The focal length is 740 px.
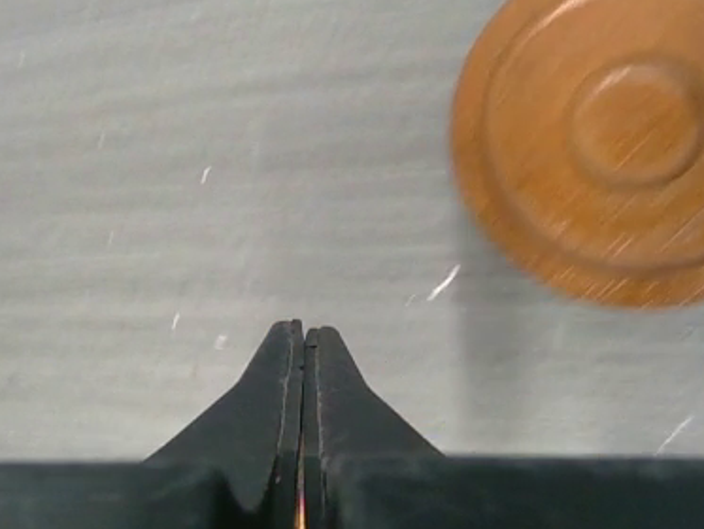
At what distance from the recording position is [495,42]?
0.768 feet

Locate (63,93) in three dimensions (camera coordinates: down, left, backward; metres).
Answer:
(-0.073, 0.124, -0.310)

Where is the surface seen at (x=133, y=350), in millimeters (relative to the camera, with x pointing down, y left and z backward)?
(34, 87, -292)

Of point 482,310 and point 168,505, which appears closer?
point 168,505

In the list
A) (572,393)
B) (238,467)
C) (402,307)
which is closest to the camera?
(238,467)

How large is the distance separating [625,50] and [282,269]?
134 mm

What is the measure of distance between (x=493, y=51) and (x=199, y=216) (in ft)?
0.408

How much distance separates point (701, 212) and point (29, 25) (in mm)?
279

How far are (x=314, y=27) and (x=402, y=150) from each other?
5.8 centimetres

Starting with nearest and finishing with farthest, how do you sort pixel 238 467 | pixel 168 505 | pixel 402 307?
pixel 168 505 → pixel 238 467 → pixel 402 307

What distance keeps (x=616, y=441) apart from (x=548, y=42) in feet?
0.403

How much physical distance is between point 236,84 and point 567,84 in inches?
4.81

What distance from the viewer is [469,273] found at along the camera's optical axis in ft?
0.807

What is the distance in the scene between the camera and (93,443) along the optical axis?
0.298 meters

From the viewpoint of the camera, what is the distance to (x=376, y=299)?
0.843 ft

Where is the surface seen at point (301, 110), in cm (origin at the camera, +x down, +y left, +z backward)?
(-5.6, 1.9, -27.0)

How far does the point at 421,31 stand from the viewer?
254 millimetres

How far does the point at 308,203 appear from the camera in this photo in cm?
26.7

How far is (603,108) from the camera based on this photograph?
8.79 inches

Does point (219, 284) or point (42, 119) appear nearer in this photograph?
point (219, 284)

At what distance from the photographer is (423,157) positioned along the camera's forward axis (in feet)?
0.829

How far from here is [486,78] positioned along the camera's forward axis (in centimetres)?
23.5

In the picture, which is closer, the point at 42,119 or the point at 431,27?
the point at 431,27
